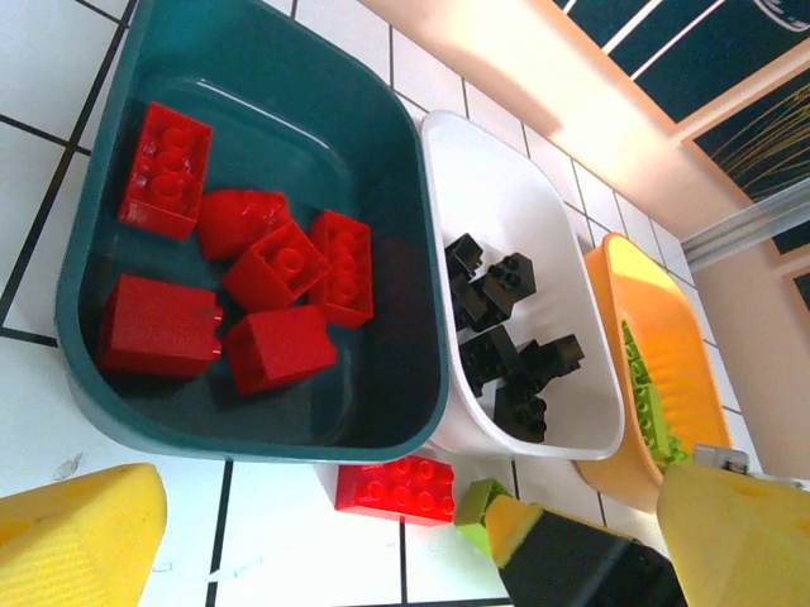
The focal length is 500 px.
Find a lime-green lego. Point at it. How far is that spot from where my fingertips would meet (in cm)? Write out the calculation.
Where the fingertips would meet: at (410, 488), depth: about 9.4 cm
Lime-green lego: at (482, 492), depth: about 29.2 cm
Ahead = object depth - fingertip depth = 29.2 - 9.4 = 19.8 cm
Right of the fingertips: about 4.5 cm
Down from the fingertips: about 7.5 cm
Straight-line distance = sqrt(ahead^2 + right^2 + down^2) = sqrt(19.8^2 + 4.5^2 + 7.5^2) = 21.6 cm
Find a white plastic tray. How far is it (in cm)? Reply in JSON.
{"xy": [490, 192], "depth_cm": 43.0}
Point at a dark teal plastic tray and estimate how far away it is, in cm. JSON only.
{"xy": [308, 125], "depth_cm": 33.4}
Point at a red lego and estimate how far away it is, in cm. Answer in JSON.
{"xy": [167, 177], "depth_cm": 23.9}
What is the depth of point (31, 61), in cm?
24.5
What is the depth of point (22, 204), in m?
0.217
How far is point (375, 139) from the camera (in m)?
0.332
